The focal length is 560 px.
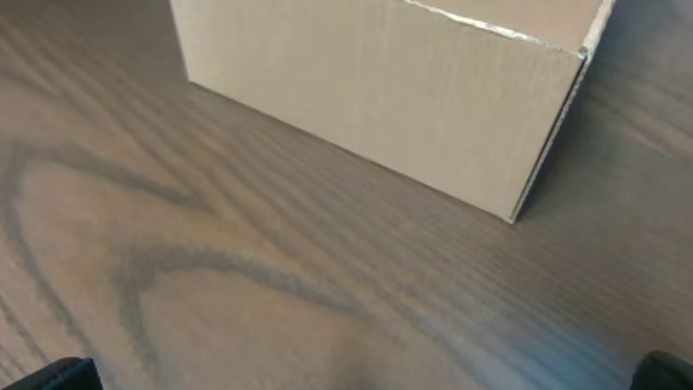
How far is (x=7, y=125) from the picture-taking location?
0.951 ft

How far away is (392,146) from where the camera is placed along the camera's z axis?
0.915 feet

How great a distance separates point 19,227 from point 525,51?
0.741 ft

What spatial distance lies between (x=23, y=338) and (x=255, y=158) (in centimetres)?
12.6

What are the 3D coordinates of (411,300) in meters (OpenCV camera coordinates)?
(0.028, 0.045, 0.238)

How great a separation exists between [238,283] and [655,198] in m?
0.209

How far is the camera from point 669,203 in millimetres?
278

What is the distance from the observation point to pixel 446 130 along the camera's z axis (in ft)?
0.821

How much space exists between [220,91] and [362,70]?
0.319ft

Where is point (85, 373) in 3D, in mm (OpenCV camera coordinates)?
(-43, 29, 93)

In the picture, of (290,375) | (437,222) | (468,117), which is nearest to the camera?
(290,375)

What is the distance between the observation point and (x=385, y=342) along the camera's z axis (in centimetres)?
22.6

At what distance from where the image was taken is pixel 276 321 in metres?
0.230

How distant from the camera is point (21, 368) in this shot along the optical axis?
0.699 feet

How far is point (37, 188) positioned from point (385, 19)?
0.179 meters

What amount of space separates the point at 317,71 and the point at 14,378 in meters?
0.179

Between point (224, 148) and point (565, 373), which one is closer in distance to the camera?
point (565, 373)

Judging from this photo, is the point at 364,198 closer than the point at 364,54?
No

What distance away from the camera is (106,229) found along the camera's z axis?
0.253 m

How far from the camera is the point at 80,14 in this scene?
350mm

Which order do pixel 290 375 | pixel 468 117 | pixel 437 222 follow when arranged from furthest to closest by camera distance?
pixel 437 222 > pixel 468 117 > pixel 290 375

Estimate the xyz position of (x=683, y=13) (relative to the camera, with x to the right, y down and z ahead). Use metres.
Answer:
(0.238, -0.129, 0.388)

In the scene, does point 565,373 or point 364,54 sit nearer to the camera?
point 565,373
